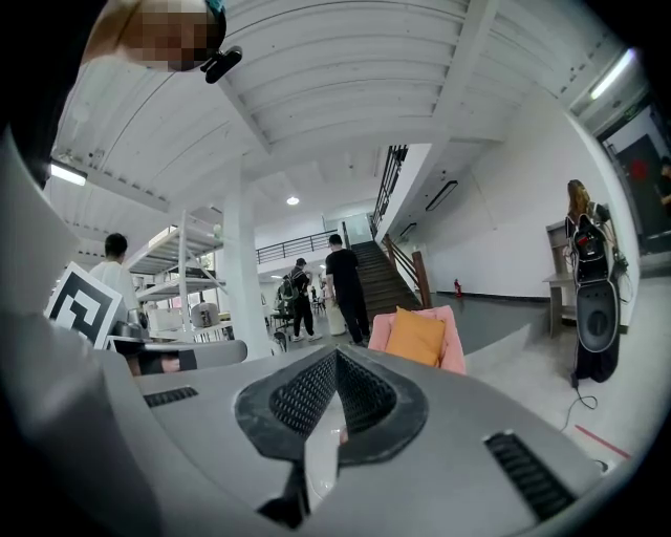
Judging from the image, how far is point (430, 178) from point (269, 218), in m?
7.20 meters
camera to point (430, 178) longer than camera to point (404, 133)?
yes
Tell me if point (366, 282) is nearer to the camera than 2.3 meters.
no
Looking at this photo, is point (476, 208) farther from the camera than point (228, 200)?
yes
